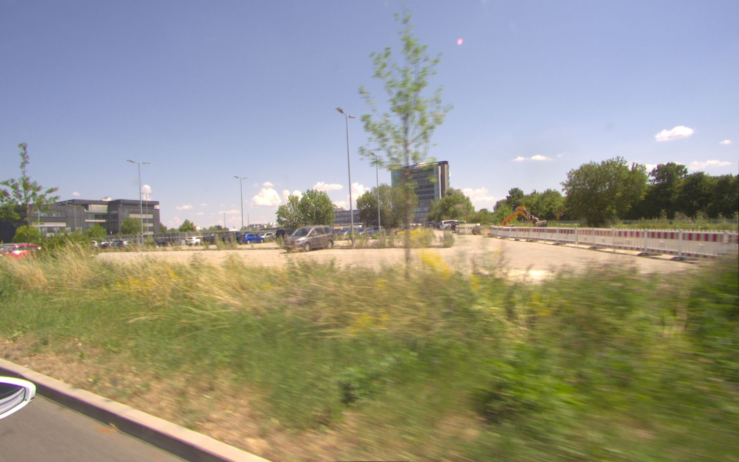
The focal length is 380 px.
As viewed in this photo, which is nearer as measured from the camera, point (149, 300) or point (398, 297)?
point (398, 297)

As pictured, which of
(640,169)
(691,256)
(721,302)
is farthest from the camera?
(640,169)

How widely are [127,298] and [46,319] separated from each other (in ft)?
3.73

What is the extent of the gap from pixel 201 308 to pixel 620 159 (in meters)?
44.4

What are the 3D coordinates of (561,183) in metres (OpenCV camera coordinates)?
(22.85, -6.23, 45.10)

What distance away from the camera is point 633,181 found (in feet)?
127

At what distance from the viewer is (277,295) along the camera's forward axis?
639 cm

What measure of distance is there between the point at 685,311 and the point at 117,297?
8.43 meters

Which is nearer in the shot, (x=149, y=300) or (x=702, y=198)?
(x=149, y=300)

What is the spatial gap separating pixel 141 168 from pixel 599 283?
5108 centimetres

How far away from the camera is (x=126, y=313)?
6180mm

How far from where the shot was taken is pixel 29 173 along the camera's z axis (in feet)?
45.2

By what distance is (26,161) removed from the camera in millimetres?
13739

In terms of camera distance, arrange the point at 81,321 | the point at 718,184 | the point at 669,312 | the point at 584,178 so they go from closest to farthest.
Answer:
the point at 669,312 → the point at 81,321 → the point at 584,178 → the point at 718,184

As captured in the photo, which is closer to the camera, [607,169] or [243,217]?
[607,169]

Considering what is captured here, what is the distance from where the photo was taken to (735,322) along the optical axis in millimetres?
3306

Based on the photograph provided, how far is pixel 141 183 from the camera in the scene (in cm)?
4469

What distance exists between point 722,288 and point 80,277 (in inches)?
438

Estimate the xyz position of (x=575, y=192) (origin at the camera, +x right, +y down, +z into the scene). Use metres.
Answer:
(23.77, -5.08, 43.59)

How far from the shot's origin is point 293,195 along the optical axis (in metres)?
76.6

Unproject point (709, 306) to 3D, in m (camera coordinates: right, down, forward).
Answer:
(3.15, 0.61, 3.51)

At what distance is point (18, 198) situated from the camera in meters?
13.7

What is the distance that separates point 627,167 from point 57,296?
47.4 meters
